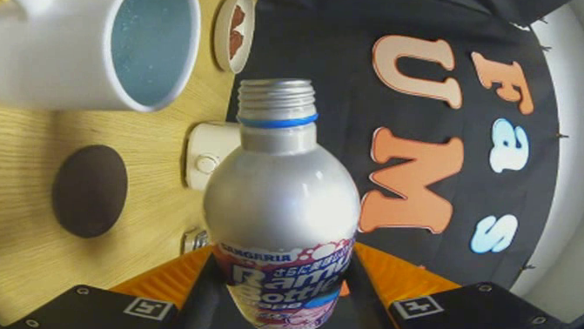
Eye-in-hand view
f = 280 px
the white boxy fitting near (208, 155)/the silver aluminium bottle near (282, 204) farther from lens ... the white boxy fitting
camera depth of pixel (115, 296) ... 2.9in
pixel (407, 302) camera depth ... 3.2in
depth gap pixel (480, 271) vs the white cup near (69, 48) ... 29.2in
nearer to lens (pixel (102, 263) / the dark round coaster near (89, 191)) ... the dark round coaster near (89, 191)
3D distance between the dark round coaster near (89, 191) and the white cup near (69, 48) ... 6.8in
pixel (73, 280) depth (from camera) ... 6.7in
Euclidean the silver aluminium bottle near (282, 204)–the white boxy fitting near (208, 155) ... 12.9in
